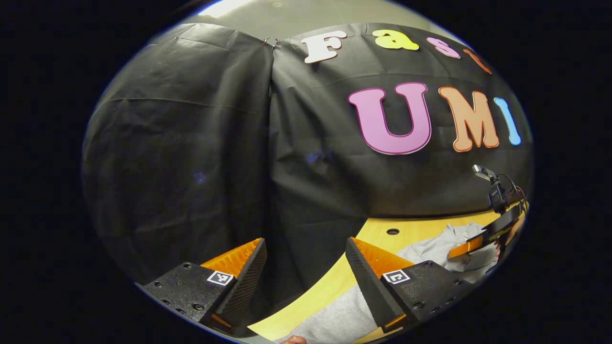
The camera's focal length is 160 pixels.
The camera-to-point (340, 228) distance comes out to 66.1 cm.
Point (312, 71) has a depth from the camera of 58.7 cm.
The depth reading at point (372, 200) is 63.2 cm.
